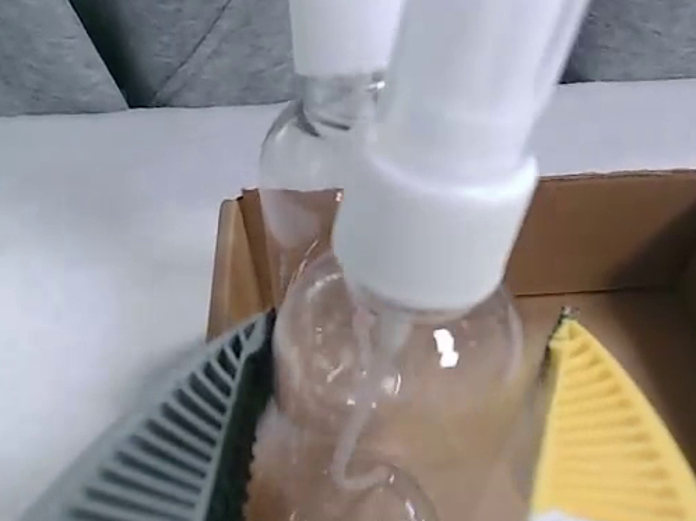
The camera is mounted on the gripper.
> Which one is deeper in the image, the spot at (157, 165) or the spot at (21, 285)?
spot at (157, 165)
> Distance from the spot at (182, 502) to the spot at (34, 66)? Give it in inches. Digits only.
13.8
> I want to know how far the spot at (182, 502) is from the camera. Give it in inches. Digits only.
3.4
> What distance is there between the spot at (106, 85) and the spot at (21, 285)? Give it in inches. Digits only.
6.2
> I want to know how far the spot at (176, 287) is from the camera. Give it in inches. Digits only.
10.8
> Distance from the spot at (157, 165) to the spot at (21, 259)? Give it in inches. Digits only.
3.5
